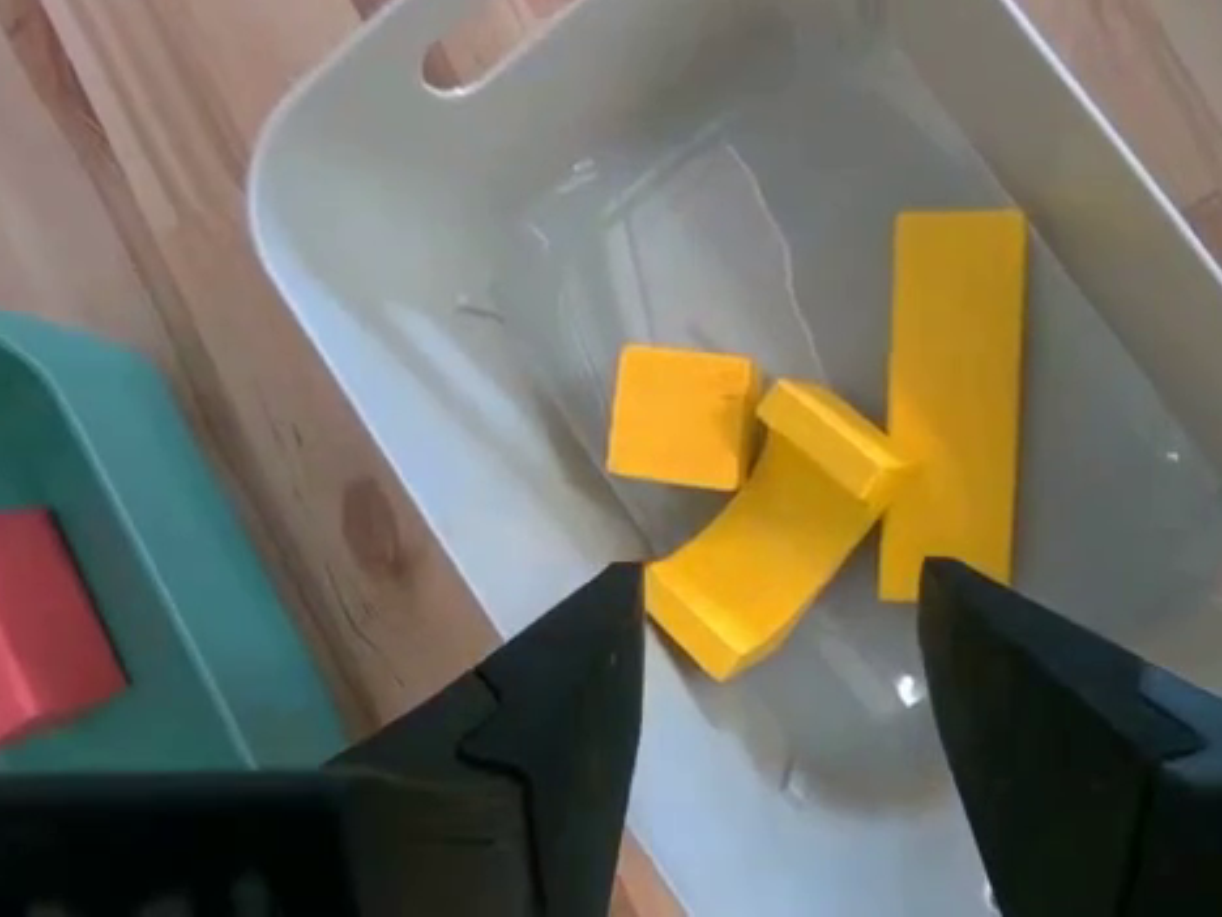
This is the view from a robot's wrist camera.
<question>If you crop this photo from the bottom edge upward, is the bar near (956, 393) the last of the two to be cut away, compared with the red block near (3, 628)?</question>
<answer>Yes</answer>
<question>If the bar near (956, 393) is tapped gently on its right side as the camera sees it, so it shifts a bit, are the red block near (3, 628) and the bar near (956, 393) closer together or further apart afterwards?</question>
<answer>Closer together</answer>
<question>Which way should the gripper drift, right or left, to steer clear of the red block near (3, 628)?</question>
<answer>Right</answer>
